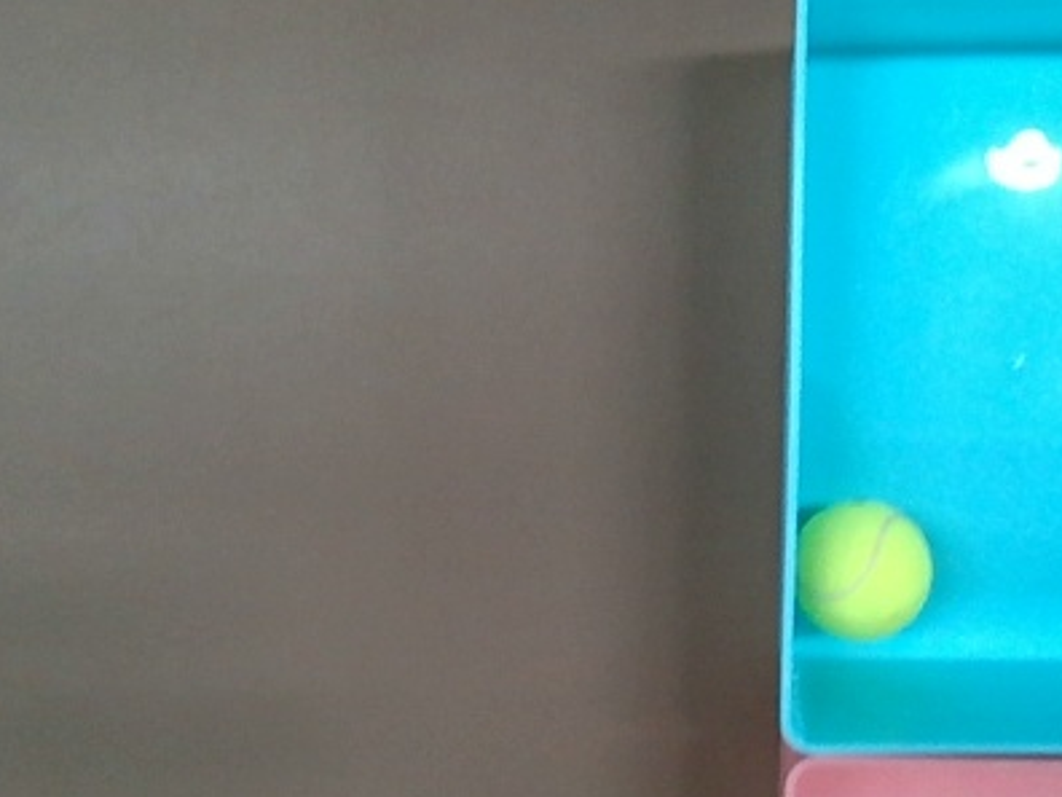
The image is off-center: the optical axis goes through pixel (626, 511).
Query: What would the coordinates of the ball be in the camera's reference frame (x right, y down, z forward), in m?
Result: (0.109, 0.025, 0.469)
